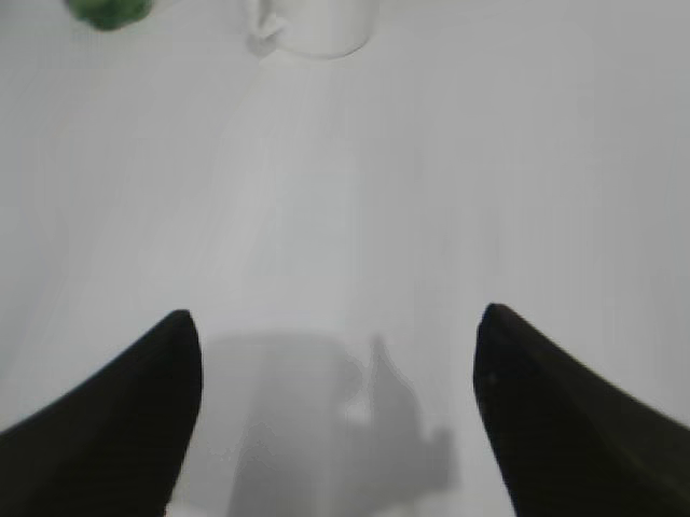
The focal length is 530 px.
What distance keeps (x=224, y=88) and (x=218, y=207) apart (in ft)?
0.23

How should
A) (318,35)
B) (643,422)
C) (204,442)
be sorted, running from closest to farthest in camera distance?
(643,422) < (204,442) < (318,35)

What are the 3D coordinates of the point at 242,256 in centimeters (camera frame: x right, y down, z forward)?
(-4.4, 0.8, 22.3)

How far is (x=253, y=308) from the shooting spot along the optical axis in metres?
0.21

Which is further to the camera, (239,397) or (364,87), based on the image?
(364,87)

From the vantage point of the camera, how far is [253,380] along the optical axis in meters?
0.20

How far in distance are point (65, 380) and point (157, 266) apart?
0.05 meters

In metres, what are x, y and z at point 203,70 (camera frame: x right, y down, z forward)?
(-0.074, -0.087, 0.273)

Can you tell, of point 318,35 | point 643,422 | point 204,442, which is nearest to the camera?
point 643,422

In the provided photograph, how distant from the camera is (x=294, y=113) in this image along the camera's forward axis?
26.5 cm

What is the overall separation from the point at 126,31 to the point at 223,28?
0.164 feet

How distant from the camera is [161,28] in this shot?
0.934 ft

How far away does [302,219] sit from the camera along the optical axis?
0.769ft

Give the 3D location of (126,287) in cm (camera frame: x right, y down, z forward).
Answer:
(-8.8, 1.9, 21.2)

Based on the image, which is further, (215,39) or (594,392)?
(215,39)

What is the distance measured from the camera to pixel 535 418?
8.9cm

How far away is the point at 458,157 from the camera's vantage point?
25.8 centimetres

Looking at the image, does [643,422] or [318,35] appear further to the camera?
[318,35]

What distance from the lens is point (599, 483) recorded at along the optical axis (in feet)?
0.23

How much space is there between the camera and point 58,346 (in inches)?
7.81

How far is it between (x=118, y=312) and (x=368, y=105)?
0.15m

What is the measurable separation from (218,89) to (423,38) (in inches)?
4.65
